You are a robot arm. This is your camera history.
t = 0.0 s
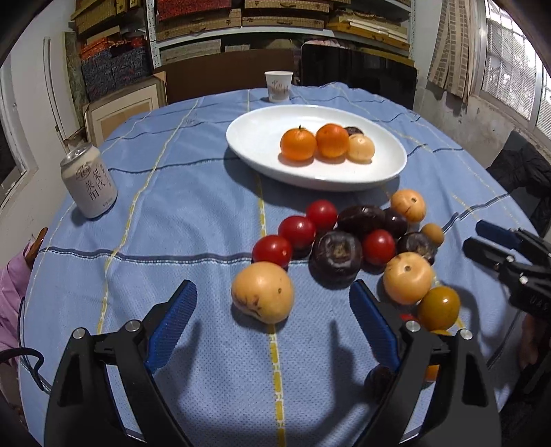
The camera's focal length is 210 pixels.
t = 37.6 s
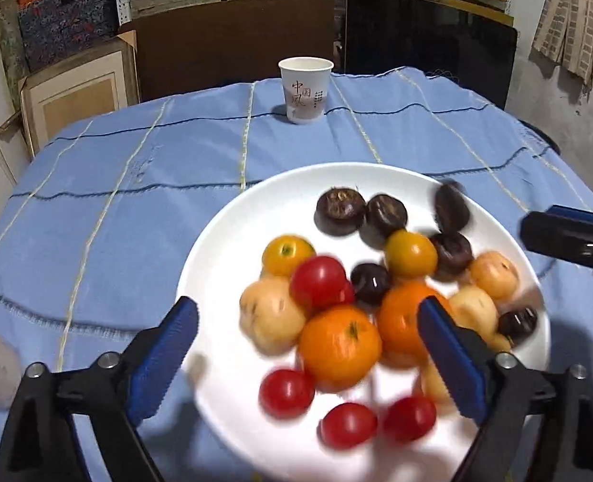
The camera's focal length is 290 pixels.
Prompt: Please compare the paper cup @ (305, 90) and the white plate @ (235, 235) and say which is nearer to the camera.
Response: The white plate

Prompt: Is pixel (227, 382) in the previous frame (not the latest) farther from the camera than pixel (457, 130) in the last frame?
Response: No

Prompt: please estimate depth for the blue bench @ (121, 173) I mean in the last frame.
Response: 31.5 centimeters

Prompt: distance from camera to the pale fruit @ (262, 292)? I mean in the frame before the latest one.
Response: 11.9 centimeters

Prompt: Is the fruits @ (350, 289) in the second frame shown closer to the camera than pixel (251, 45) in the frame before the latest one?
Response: Yes

